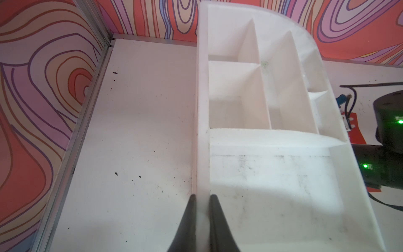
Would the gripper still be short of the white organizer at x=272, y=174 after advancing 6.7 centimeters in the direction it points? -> nope
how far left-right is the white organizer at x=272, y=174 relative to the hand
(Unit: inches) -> right: 3.0 inches
